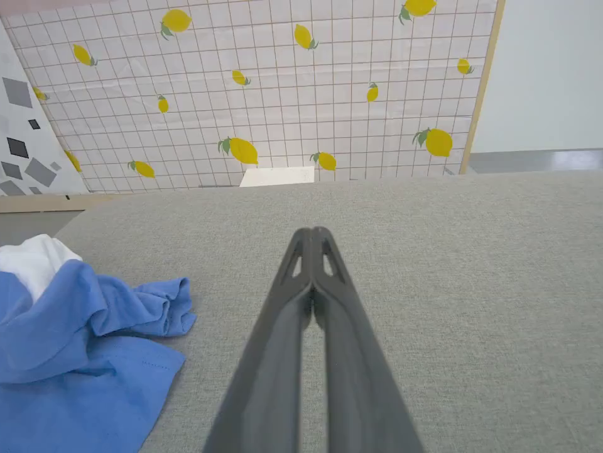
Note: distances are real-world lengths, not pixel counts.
> How far would I have to move to get from the spot at pixel (105,403) to the spot at pixel (590,331) in a straight line? Tell me briefly.
Best guess: 35.3 centimeters.
> Find the distance between the spot at pixel (541,311) and the camera. Tell me briefly.
It's roughly 24.4 centimeters from the lens.
> Camera-to-spot at pixel (590,331) range? Tell me briefly.
The depth is 22.7 centimeters.
> Are the camera and the spot at pixel (191,307) more than 11 centimeters apart? Answer yes or no.
Yes
